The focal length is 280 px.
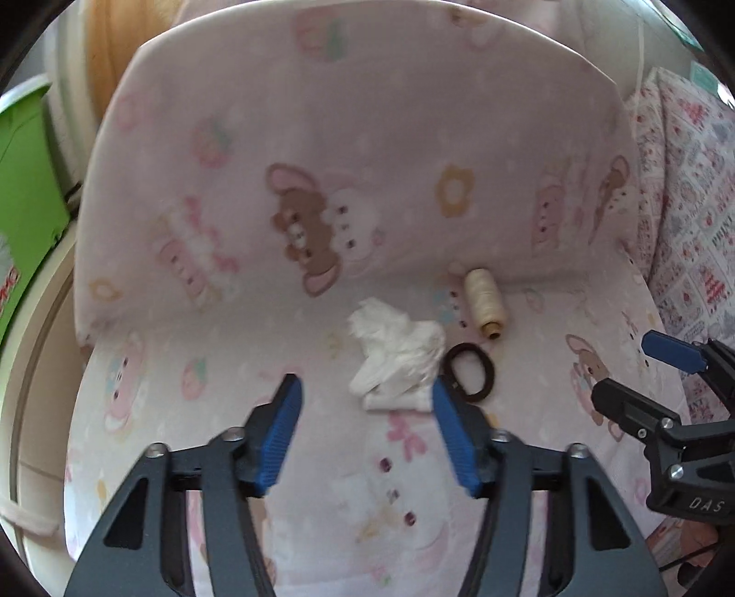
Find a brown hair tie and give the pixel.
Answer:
(469,372)

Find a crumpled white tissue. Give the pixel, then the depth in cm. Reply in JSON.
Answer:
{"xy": [394, 354], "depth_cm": 15.6}

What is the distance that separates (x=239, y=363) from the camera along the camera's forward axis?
168mm

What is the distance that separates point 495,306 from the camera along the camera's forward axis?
180 mm

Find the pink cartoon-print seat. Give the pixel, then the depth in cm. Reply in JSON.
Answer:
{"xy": [321, 481], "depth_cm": 12.7}

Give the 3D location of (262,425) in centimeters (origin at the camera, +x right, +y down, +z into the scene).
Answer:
(-3.3, 3.7, 7.9)

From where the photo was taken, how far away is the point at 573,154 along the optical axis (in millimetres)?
127

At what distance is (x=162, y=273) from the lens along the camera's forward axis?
171mm

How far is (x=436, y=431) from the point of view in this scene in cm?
14.6

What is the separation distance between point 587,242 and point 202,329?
33.3cm

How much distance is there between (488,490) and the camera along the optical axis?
0.060 m

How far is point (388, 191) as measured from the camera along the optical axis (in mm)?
151

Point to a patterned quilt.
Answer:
(689, 206)

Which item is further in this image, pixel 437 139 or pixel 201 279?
pixel 201 279

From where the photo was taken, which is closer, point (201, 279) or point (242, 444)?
point (242, 444)

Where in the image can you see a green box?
[23, 193]

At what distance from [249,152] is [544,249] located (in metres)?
0.216

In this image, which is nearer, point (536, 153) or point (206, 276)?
point (536, 153)

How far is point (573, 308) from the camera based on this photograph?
0.676ft

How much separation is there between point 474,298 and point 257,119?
0.176 metres

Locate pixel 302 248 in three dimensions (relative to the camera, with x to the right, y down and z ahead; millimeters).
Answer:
(-41, -38, 178)

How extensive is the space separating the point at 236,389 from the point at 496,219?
199 millimetres

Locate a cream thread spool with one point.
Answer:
(485,298)
